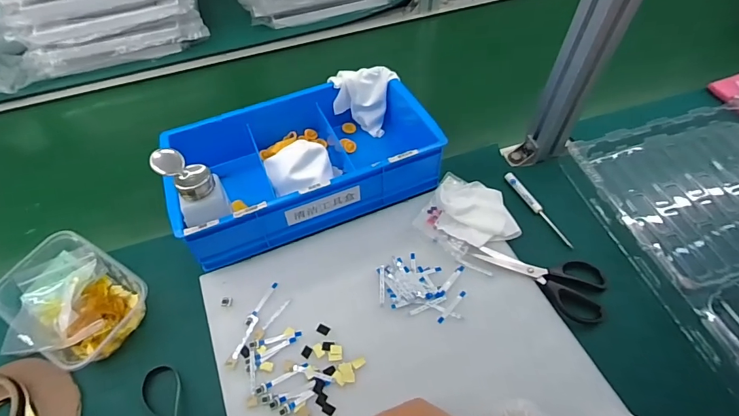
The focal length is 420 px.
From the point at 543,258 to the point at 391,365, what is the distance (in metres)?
0.23

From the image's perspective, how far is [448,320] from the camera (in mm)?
486

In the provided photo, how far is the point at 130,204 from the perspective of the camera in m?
0.92

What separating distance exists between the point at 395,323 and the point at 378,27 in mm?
677

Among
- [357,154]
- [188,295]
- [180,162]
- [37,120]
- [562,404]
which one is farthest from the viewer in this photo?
[37,120]

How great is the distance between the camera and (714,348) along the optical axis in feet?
1.51

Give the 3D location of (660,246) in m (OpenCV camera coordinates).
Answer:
(0.355, 0.047, 0.532)

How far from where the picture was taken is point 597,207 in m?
0.57

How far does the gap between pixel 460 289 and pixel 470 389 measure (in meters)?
0.11

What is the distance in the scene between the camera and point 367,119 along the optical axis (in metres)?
0.66

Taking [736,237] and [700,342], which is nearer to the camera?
[700,342]

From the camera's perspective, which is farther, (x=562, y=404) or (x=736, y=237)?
(x=736, y=237)

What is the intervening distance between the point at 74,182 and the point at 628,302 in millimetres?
1036

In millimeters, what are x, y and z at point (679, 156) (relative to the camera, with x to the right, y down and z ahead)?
(446, -75, 622)

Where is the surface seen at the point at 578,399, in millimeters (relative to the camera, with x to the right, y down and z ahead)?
(199, 183, 416)

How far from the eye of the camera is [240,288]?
20.27 inches

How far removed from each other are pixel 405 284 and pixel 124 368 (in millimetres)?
341

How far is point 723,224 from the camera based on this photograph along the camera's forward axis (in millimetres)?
555

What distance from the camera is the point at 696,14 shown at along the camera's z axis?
105.1 centimetres

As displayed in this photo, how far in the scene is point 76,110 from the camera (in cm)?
83.7

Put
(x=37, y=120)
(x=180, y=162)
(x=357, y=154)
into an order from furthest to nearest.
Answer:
(x=37, y=120) > (x=357, y=154) > (x=180, y=162)

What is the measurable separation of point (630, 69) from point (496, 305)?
114.5 centimetres

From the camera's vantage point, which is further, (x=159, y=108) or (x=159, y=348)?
(x=159, y=108)
